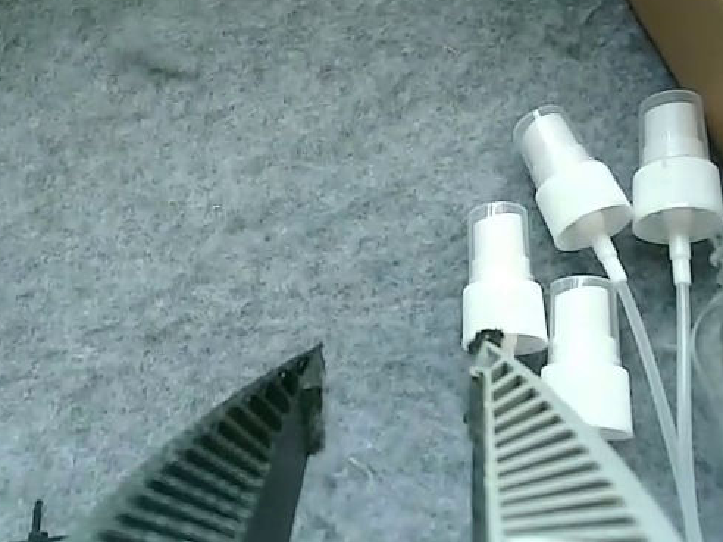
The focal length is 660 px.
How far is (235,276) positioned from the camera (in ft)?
0.719

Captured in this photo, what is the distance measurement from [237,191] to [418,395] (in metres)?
0.095

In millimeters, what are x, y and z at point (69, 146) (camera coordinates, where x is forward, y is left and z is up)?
(250, 111, 47)

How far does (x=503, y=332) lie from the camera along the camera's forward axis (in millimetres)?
179

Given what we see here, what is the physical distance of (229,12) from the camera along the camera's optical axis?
0.260 meters

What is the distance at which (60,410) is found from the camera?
21.3 centimetres

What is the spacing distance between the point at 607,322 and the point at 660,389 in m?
0.024

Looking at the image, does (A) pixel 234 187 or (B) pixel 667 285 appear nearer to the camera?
(B) pixel 667 285

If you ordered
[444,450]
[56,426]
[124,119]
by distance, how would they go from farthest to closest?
[124,119]
[56,426]
[444,450]

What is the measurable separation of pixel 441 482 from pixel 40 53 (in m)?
0.229

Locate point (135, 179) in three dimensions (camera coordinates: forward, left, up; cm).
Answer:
(23.9, 8.2, 3.3)

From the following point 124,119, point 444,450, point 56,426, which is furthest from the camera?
point 124,119

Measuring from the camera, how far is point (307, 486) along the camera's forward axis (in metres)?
0.191

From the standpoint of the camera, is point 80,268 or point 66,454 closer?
point 66,454

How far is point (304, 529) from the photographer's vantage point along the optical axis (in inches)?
7.37

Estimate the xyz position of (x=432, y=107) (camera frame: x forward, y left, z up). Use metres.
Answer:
(0.229, -0.024, 0.056)

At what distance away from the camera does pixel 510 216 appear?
19.5cm

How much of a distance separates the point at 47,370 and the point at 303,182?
0.106 metres

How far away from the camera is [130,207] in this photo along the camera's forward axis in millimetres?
236

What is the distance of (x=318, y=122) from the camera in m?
0.235

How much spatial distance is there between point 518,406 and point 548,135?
0.116m

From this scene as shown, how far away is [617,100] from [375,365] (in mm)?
117
